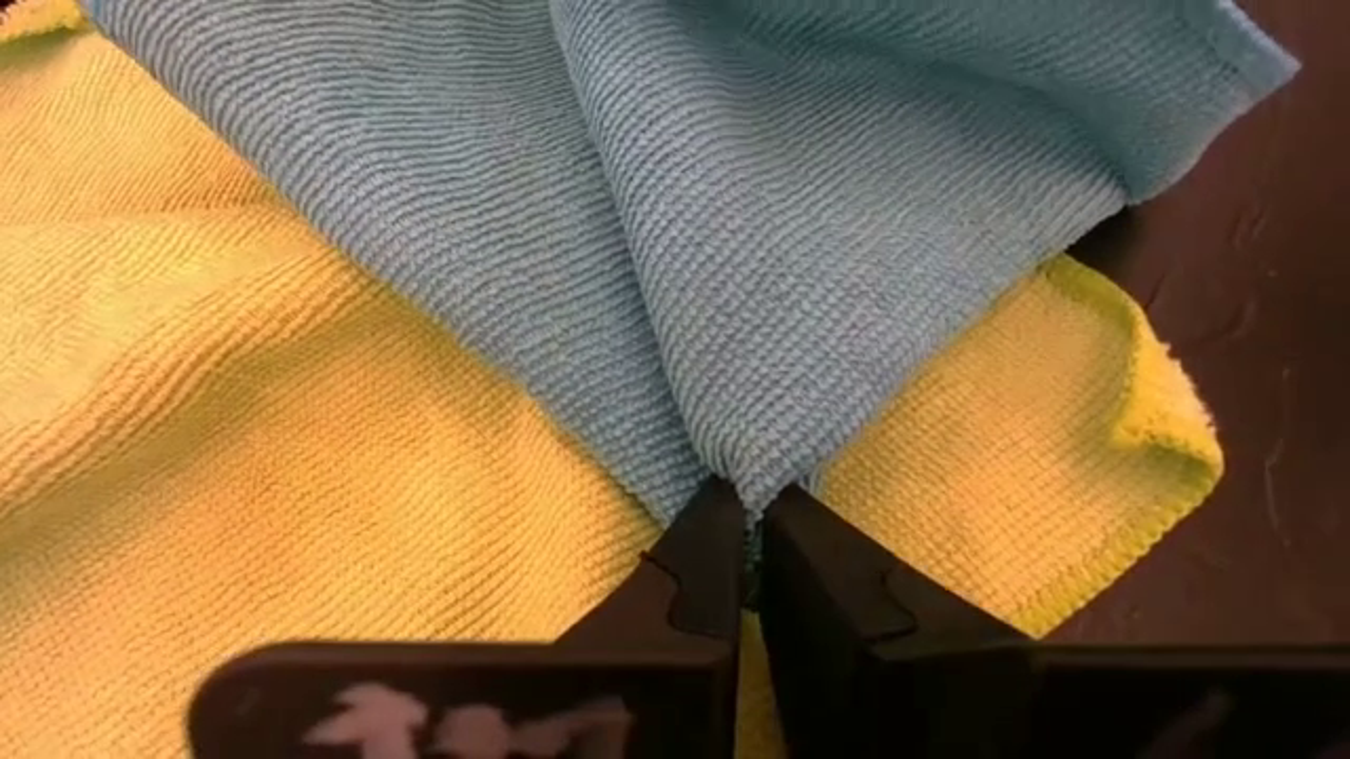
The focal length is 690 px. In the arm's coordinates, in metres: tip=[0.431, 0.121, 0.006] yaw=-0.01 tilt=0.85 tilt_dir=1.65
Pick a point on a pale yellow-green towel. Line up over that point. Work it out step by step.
Pale yellow-green towel: at (277, 422)
Spot straight below the gripper: (743, 498)
Error right in the picture ≈ -0.083 m
Error up in the picture ≈ 0.016 m
Picture right, in the arm's axes = (cos(yaw), sin(yaw)) = (cos(-0.01), sin(-0.01)) = (1.000, -0.010)
Picture up, in the arm's axes = (-sin(yaw), cos(yaw)) = (0.010, 1.000)
Move = error right × picture right + error up × picture up = -0.083 × (1.000, -0.010) + 0.016 × (0.010, 1.000) = (-0.083, 0.017) m
Target = tip + move = (0.431, 0.121) + (-0.083, 0.017) = (0.348, 0.138) m
Distance to move = √((-0.083)² + 0.017²) = 0.085 m
Lined up before moving (within 0.02 m)? 0.085 ≥ 0.02, so no
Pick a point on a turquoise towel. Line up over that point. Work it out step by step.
Turquoise towel: at (707, 431)
Spot straight below the gripper: (743, 498)
Error right in the picture ≈ -0.005 m
Error up in the picture ≈ 0.006 m
Picture right, in the arm's axes = (cos(yaw), sin(yaw)) = (cos(-0.01), sin(-0.01)) = (1.000, -0.010)
Picture up, in the arm's axes = (-sin(yaw), cos(yaw)) = (0.010, 1.000)
Move = error right × picture right + error up × picture up = -0.005 × (1.000, -0.010) + 0.006 × (0.010, 1.000) = (-0.005, 0.006) m
Target = tip + move = (0.431, 0.121) + (-0.005, 0.006) = (0.426, 0.127) m
Distance to move = √((-0.005)² + 0.006²) = 0.008 m
Lined up before moving (within 0.02 m)? 0.008 < 0.02, so yes
